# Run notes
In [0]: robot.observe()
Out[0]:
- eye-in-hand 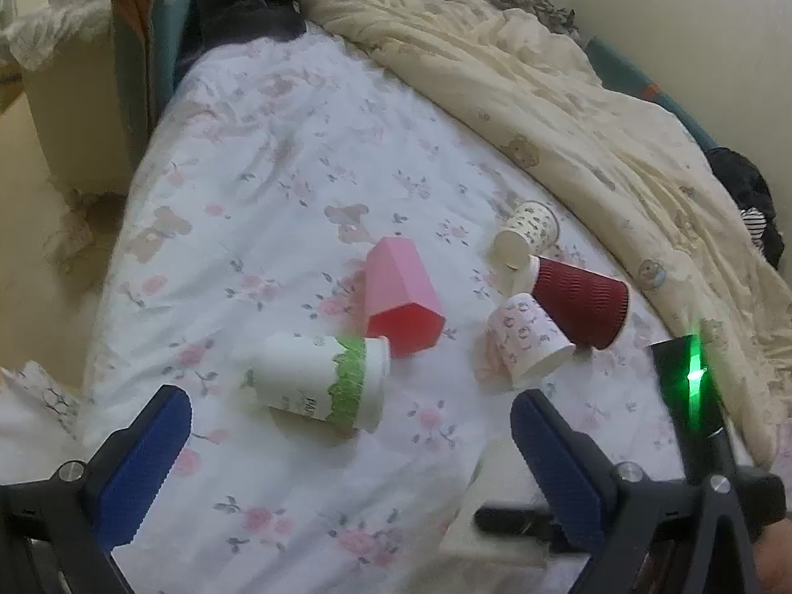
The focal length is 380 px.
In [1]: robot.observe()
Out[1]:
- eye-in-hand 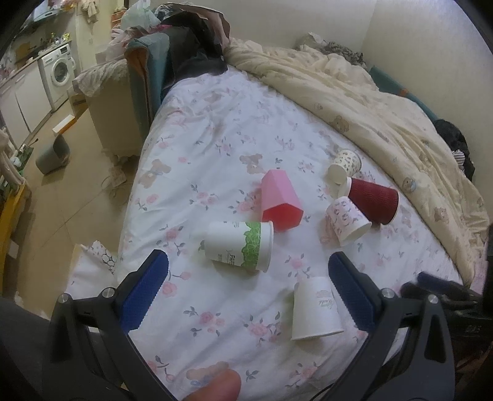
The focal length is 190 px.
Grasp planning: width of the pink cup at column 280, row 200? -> 2.3 inches
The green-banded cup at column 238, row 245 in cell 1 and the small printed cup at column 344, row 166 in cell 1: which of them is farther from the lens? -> The small printed cup
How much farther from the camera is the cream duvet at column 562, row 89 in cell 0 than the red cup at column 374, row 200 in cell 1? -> 17.4 inches
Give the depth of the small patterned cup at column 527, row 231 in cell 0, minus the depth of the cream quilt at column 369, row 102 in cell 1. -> -11.3 inches
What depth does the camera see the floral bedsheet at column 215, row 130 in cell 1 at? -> 16.6 inches
